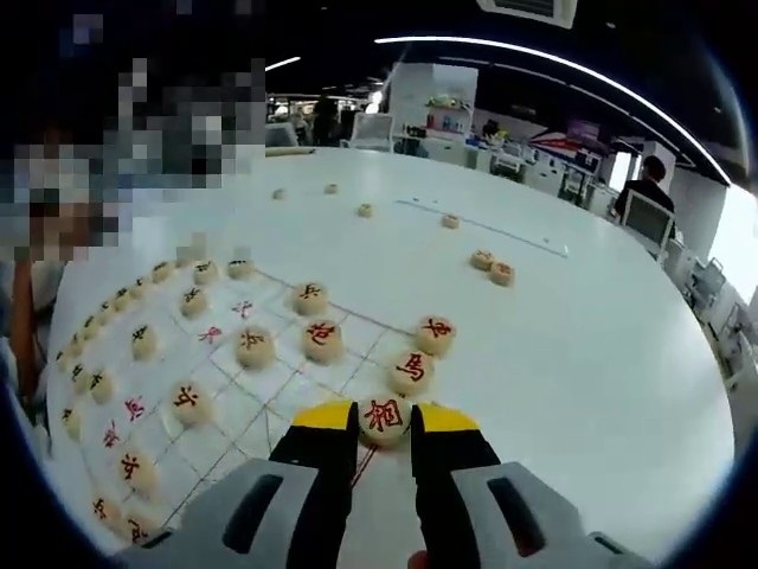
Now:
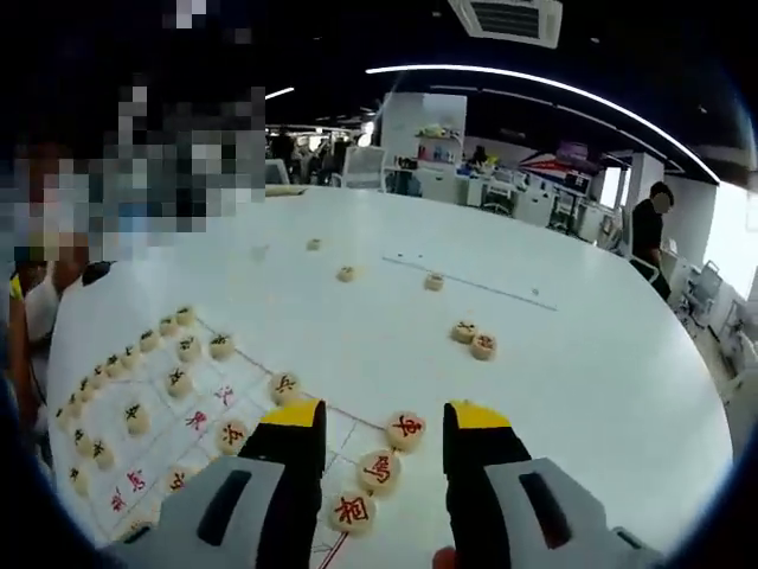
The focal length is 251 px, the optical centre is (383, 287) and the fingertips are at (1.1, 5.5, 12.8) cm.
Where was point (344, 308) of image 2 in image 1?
[364, 237]
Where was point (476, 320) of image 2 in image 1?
[492, 254]
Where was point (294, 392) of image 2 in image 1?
[319, 300]
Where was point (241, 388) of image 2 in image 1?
[260, 301]
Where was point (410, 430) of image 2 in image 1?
[440, 332]
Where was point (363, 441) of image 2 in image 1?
[392, 345]
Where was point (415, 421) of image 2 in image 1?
[444, 324]
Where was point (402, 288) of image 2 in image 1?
[418, 225]
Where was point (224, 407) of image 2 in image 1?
[242, 320]
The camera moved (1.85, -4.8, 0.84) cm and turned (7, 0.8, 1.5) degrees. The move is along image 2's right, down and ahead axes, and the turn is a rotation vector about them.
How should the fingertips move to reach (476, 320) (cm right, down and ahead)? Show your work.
In image 1: (492, 254)
Lens distortion: too large to triangulate
Estimated depth ≈ 27.7 cm
Right of the camera ≈ 10.9 cm
Down from the camera ≈ 3.9 cm
Offset = (right, down, depth) - fingertips = (10.9, 3.9, 27.7) - (1.1, 5.5, 12.8) = (9.8, -1.6, 14.9) cm
Between the fingers? no
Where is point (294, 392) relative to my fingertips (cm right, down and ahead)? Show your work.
In image 1: (319, 300)
Lens distortion: too large to triangulate
Estimated depth ≈ 17.0 cm
Right of the camera ≈ -6.8 cm
Down from the camera ≈ 8.0 cm
Offset = (right, down, depth) - fingertips = (-6.8, 8.0, 17.0) - (1.1, 5.5, 12.8) = (-7.9, 2.5, 4.2) cm
Between the fingers? no
